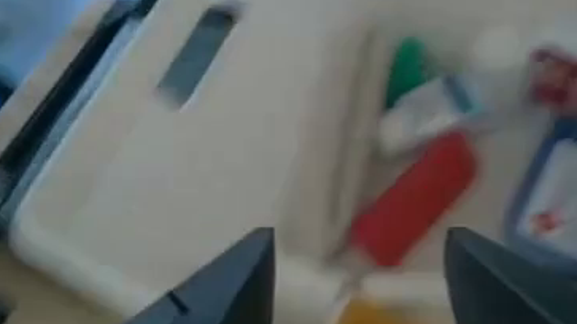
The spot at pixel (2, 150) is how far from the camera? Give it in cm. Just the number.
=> 69.8
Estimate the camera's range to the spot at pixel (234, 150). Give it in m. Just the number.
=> 0.355
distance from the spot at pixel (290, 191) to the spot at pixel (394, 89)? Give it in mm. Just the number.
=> 118
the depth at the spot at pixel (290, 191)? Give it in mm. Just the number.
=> 407
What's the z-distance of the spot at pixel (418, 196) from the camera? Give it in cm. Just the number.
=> 36.5
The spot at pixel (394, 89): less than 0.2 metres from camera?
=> No
